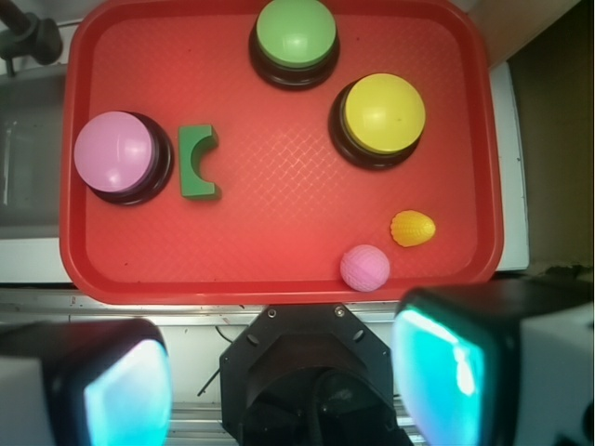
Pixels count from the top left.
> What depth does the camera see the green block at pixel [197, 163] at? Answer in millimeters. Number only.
273
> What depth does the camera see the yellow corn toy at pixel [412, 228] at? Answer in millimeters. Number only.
254
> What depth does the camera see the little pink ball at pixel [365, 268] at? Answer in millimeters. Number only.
247
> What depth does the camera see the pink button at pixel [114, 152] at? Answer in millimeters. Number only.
251
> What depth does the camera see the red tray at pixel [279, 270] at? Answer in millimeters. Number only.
283
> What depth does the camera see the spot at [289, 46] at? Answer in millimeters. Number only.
261
